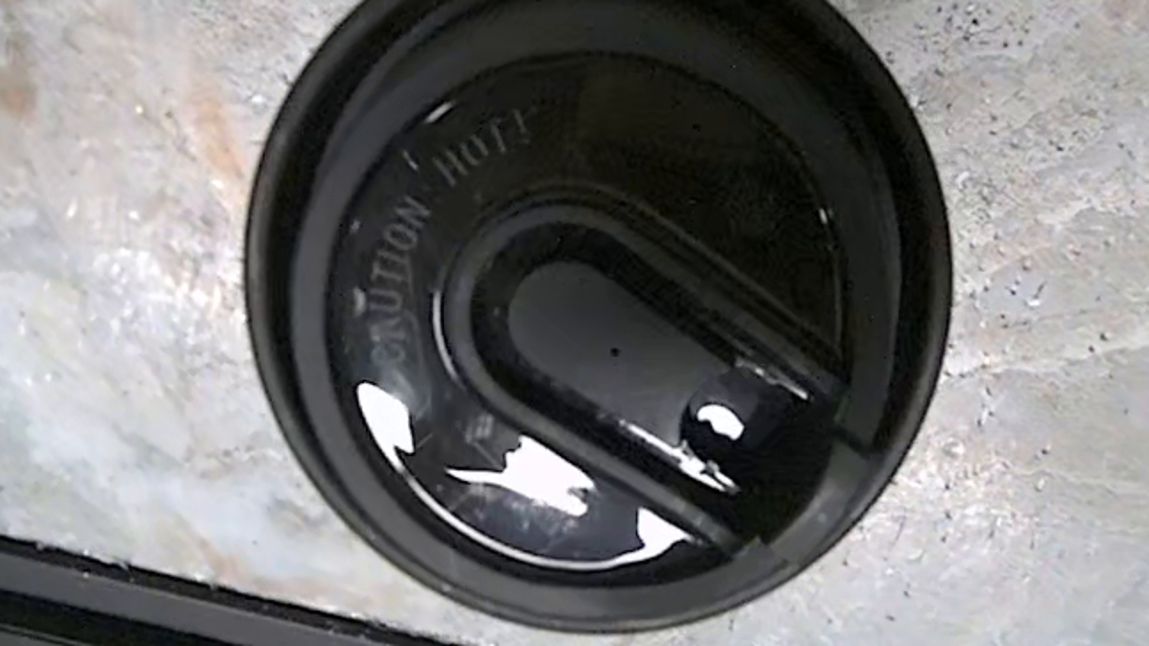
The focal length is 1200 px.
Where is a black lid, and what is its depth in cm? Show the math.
Location: (597, 270)
Endpoints: (244, 275), (950, 275)
Size in the image = 950 − 244 = 706 px
Real size ≈ 8.9 cm
Depth = focal length × real size ÷ size in the image = 1200 × 8.9 ÷ 706 = 15.1 cm
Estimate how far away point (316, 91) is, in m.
0.141
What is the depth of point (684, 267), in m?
0.140
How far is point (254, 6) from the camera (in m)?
0.251
